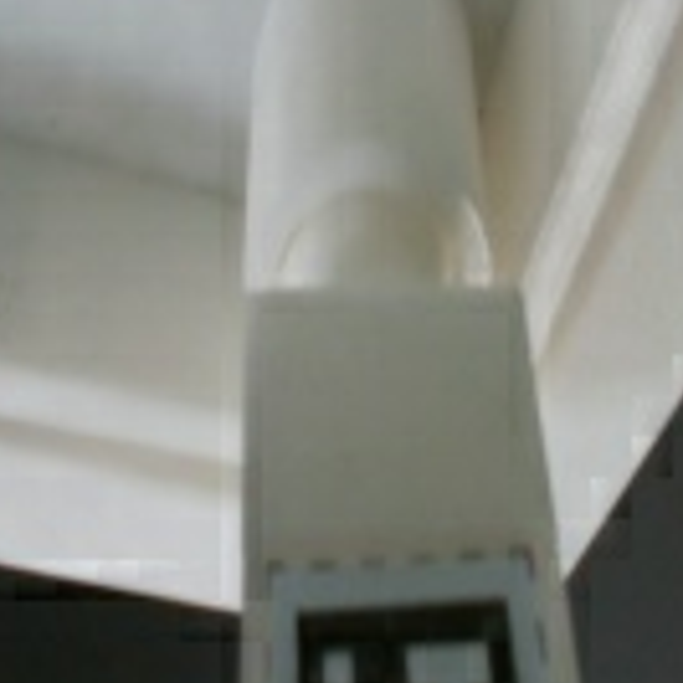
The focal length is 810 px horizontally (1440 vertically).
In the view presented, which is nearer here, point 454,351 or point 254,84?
point 454,351

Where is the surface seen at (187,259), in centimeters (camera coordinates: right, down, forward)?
(-2.5, -0.7, 13.0)

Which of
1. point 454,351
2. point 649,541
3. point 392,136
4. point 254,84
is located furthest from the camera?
point 649,541

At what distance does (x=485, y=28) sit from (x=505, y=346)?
0.180 ft

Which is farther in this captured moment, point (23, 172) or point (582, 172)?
point (23, 172)

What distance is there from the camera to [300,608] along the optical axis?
0.07 meters

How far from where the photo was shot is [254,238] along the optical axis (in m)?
0.11

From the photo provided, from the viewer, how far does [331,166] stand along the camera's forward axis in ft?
0.33

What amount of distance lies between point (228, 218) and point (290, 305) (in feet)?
0.17

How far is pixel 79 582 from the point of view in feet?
0.67

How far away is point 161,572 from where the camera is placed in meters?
0.14

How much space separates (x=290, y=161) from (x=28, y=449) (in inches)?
2.00

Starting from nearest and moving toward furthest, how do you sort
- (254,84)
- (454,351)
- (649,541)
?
(454,351), (254,84), (649,541)

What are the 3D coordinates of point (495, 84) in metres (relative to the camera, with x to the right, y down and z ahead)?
(0.024, -0.023, 0.127)

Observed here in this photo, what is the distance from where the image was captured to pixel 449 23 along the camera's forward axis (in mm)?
114

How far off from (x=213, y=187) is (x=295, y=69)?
32 millimetres

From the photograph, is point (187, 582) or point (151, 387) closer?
point (151, 387)

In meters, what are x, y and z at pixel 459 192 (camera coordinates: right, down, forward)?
(0.015, -0.011, 0.102)

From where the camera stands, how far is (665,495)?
188 millimetres

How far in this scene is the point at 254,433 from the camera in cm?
8.0

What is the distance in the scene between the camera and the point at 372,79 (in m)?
0.10
